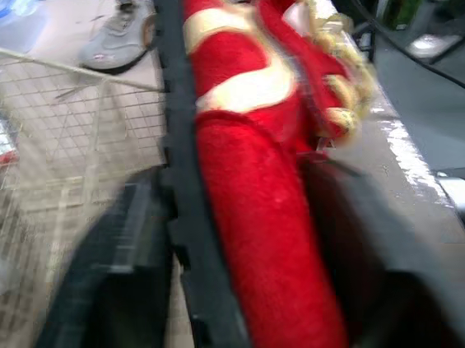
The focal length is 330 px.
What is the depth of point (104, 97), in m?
0.219
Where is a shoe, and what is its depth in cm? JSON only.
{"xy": [124, 39], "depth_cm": 43.4}
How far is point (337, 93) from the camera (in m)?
0.102
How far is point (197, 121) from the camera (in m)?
0.073
